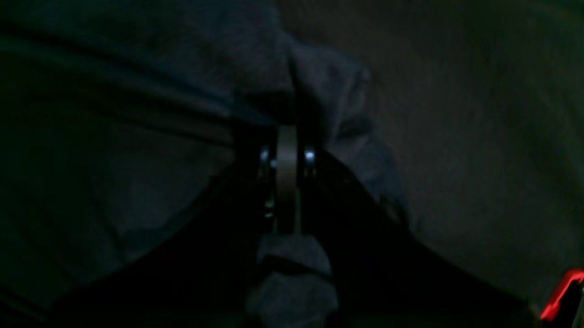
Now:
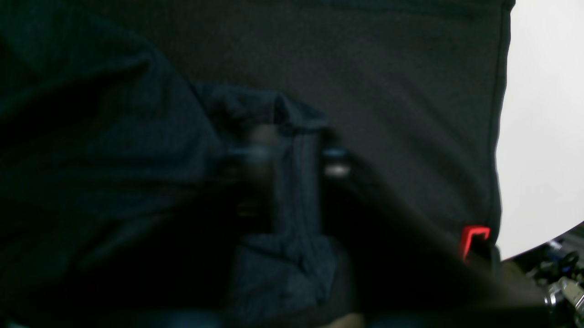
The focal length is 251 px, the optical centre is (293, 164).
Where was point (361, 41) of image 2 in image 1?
[529, 37]
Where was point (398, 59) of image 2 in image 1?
[571, 66]
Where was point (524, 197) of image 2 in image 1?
out of view
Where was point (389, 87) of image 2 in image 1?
[546, 105]
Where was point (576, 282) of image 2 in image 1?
out of view
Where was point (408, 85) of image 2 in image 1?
[571, 104]
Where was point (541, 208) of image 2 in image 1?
out of view
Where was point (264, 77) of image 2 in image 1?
[383, 84]
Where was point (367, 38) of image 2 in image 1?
[538, 32]
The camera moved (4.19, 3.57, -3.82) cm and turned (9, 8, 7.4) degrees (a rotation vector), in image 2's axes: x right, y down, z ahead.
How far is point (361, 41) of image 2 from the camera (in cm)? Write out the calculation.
Same point in image 1: (529, 37)
Lens distortion: small
Without the rotation = (529, 37) rotated by (-9, -8, -7.4) degrees = (446, 71)
Disparity in x = 446 - 361 = 85 px
Pixels from centre = 446 - 293 = 153 px
Depth = (focal length · move right - pixels from centre · move ahead) / disparity = (251 · 4.19 - 153 · (-3.82)) / 85 = (1051.69 - (-584.46)) / 85 = 1636.15 / 85 = 19.2 cm
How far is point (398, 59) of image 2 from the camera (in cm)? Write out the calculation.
Same point in image 1: (571, 66)
Lens distortion: too large to triangulate
Depth ≈ 20.2 cm
